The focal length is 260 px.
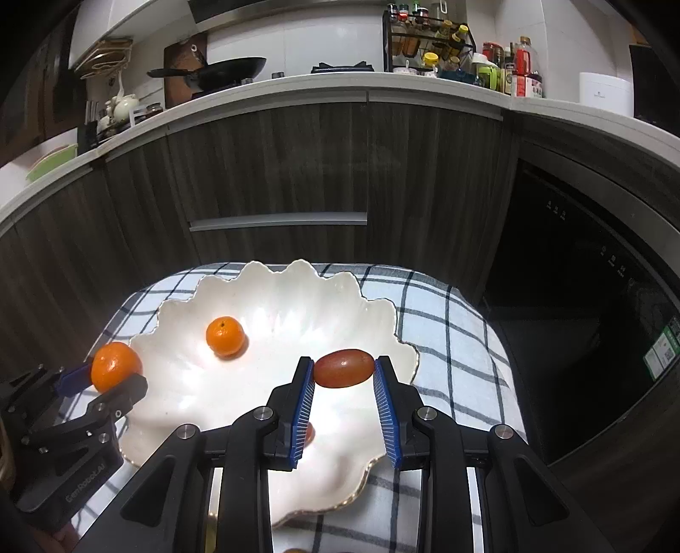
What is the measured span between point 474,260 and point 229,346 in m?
0.757

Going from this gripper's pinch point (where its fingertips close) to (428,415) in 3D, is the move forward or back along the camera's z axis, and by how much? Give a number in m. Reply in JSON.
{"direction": "back", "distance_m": 0.054}

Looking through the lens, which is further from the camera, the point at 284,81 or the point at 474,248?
the point at 474,248

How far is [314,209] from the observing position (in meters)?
0.702

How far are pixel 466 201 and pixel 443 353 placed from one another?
545 millimetres

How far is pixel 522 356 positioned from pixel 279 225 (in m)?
0.759

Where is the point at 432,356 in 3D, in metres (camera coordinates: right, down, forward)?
(0.097, 0.069, 0.271)

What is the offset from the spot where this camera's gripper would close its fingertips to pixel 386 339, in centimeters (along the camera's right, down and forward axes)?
(3.8, 0.5, 10.4)

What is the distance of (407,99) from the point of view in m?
0.487

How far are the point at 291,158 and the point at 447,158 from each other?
0.404m

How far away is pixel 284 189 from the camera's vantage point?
0.666 meters

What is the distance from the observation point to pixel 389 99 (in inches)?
19.35

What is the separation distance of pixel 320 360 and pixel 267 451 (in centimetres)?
5.9

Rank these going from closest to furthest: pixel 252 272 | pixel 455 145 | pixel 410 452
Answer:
pixel 410 452 < pixel 252 272 < pixel 455 145

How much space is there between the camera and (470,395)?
0.745 ft

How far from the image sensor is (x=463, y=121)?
1.644ft

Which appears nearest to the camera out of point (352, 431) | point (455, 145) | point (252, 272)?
point (352, 431)

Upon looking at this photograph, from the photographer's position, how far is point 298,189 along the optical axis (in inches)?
26.28

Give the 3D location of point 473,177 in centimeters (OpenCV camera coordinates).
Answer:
(34.8, -31.3, 59.5)

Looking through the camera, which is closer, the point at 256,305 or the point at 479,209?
the point at 256,305

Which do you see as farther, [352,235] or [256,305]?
[352,235]

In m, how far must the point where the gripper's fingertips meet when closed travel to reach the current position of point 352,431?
0.108

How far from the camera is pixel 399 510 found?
15.2 centimetres

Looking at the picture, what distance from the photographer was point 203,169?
0.624 meters

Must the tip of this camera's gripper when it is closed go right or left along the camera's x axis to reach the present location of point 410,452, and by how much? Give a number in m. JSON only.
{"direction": "right", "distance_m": 0.018}

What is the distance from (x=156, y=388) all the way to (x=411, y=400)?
10.22 inches

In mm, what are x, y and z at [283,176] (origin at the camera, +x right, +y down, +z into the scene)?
(-162, -314, 643)
